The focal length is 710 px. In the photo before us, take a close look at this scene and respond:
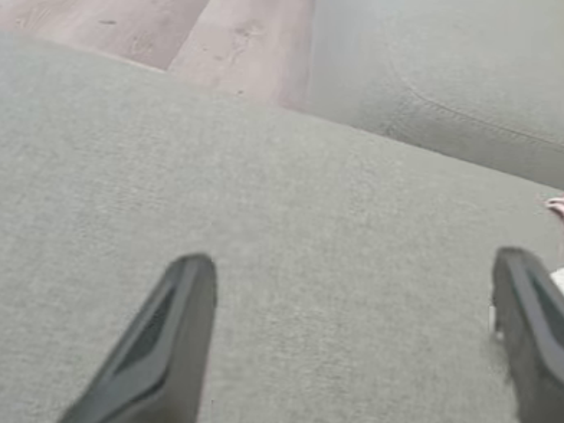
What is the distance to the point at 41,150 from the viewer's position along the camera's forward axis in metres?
0.34

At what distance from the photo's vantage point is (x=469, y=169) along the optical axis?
18.43 inches

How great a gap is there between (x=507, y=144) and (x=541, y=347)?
62.5 cm

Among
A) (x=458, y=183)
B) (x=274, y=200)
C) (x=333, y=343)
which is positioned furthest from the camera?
(x=458, y=183)

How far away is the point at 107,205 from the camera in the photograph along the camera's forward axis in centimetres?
31.5

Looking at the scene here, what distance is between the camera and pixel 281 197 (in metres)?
0.36

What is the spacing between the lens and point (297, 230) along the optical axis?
1.096ft

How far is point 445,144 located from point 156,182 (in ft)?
1.31

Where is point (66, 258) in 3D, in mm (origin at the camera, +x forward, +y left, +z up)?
(282, 83, -18)

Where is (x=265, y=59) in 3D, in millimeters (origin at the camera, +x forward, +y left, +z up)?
(1499, 32, 321)

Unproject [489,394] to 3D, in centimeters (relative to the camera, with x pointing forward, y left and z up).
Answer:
(27.2, -8.3, -7.3)

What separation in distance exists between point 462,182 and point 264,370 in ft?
0.77

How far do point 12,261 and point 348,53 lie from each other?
644 mm

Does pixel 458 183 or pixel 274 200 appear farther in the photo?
pixel 458 183

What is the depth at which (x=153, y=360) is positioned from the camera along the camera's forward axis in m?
0.09

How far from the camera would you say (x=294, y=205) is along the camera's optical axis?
0.35m

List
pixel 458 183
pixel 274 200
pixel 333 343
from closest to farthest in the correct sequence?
1. pixel 333 343
2. pixel 274 200
3. pixel 458 183

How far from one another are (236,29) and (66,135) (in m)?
1.29

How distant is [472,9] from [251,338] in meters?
0.72

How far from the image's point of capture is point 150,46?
1381 millimetres

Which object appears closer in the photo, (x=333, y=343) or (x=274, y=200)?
(x=333, y=343)

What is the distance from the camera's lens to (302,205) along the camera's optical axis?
354 mm
